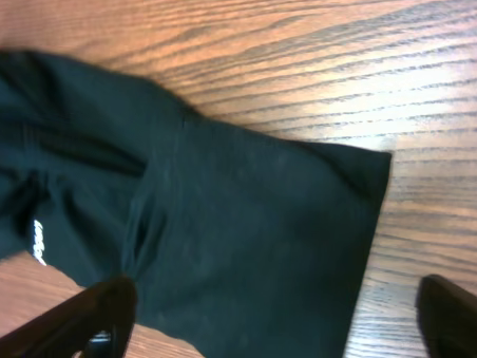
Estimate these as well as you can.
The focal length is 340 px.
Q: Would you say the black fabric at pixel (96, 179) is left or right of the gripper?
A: Left
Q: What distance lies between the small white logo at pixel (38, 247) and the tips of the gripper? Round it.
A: 28 centimeters
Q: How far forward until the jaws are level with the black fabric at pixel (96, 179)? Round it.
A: 15 centimeters
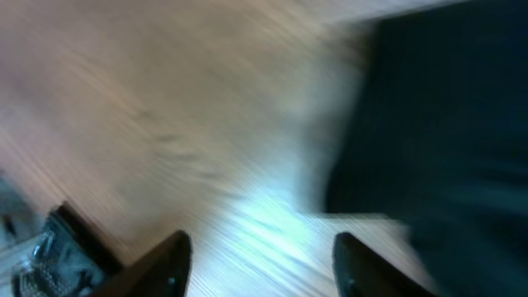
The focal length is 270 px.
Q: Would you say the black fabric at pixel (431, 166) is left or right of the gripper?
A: Right
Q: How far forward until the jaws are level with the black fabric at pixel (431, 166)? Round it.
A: 10 centimeters
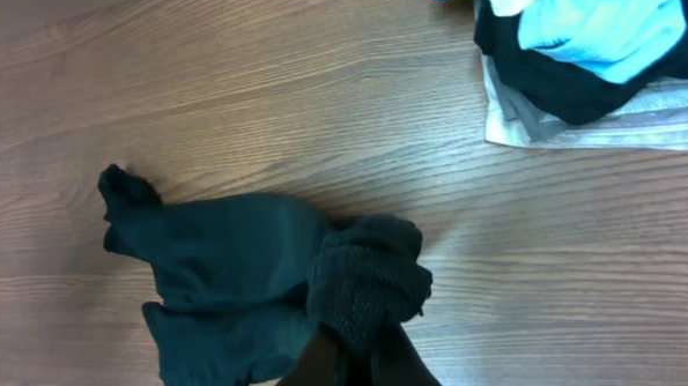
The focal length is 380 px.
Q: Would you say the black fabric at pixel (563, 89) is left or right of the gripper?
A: Right
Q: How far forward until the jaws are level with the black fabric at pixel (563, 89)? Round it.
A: 20 centimeters
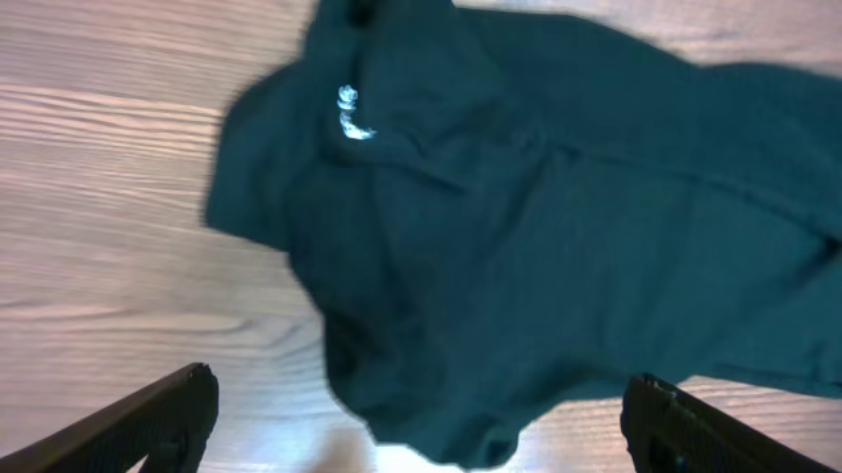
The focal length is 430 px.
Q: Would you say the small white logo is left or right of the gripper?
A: Left
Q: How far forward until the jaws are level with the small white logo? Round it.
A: 21 centimeters
